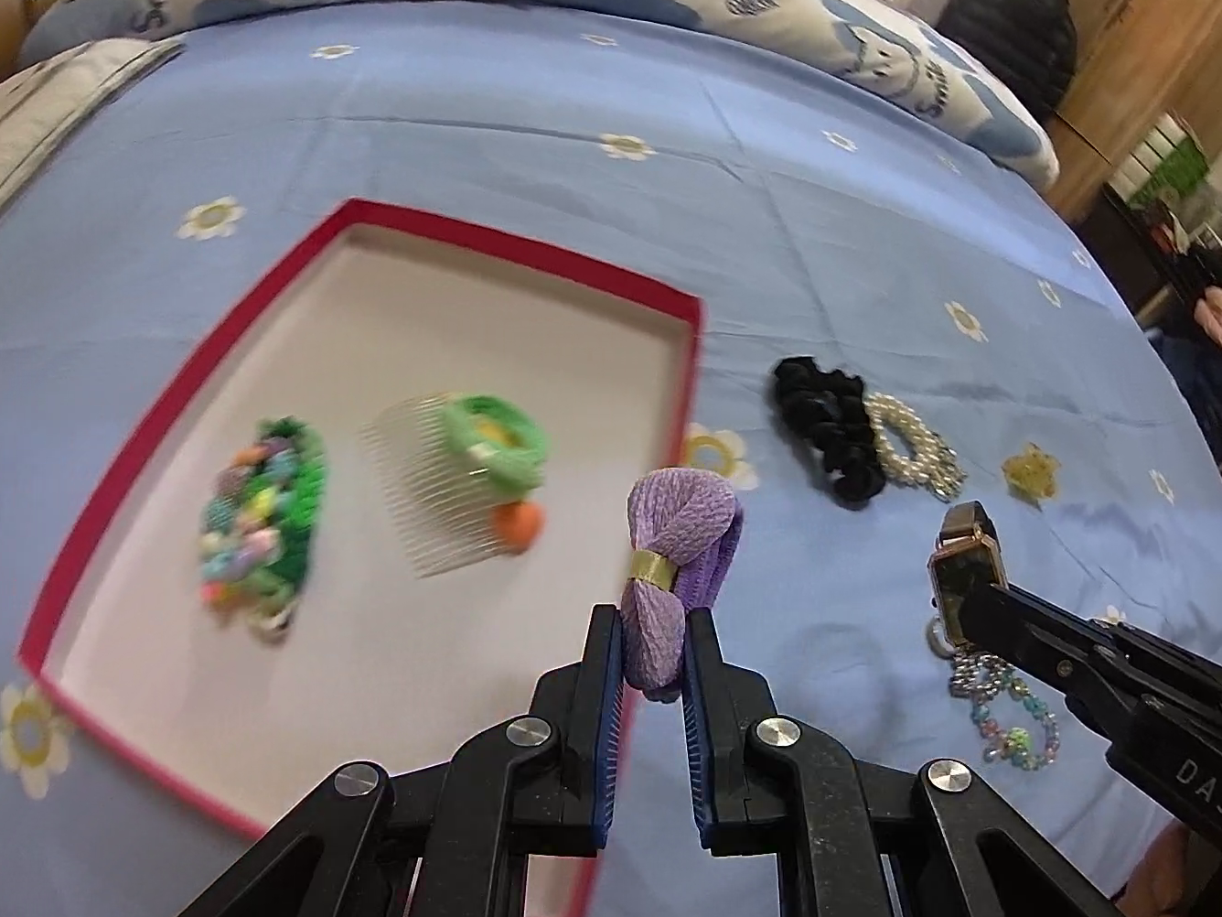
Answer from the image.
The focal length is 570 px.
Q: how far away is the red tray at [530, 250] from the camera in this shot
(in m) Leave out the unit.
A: 0.280
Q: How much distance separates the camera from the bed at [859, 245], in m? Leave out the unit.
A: 0.437
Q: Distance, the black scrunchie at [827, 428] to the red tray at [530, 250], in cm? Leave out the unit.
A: 18.2
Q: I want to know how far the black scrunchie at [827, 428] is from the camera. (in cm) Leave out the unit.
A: 27.4
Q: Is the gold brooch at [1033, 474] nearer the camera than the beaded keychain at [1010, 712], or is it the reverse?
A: beaded keychain
